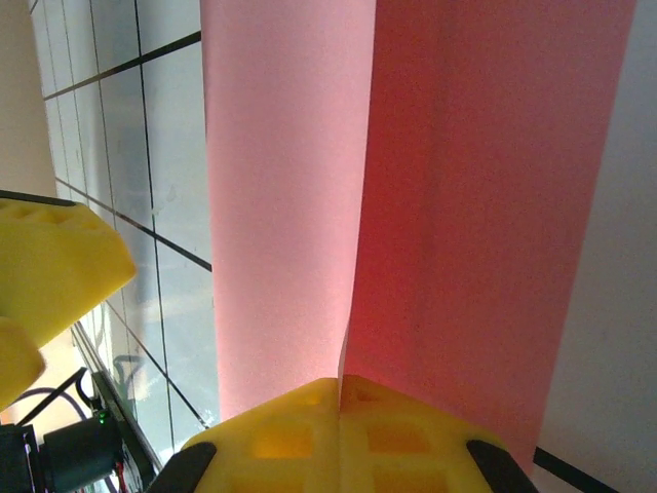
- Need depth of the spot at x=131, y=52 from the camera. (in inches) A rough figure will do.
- 9 inches.
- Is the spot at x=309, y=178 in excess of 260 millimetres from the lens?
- Nope.
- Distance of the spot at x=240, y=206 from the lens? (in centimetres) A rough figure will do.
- 16 centimetres.
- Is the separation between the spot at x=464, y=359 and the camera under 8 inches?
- Yep.
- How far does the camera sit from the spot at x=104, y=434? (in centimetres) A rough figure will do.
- 41 centimetres.
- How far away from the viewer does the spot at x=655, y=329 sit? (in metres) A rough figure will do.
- 0.06 metres.
